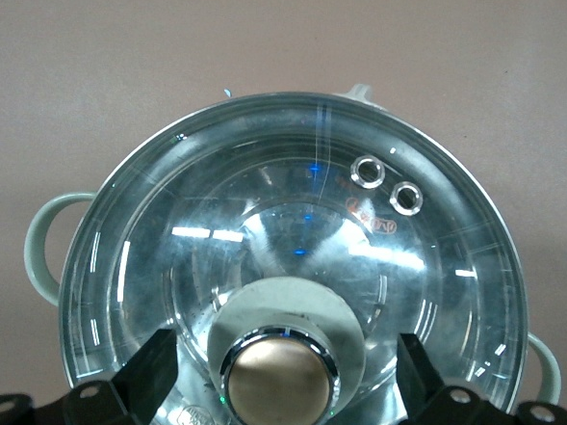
**The lid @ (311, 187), relative to the gripper: left side or right side?
A) left B) right**
B) right

**What is the depth gap between the gripper fingertips and the lid, along the approach direction only?
A) 0.206 m B) 0.438 m C) 0.097 m D) 0.046 m**
D) 0.046 m

**Which vertical adjustment, up or down in the camera picture, aims the jaws straight at the lid?
A) down B) up**
B) up

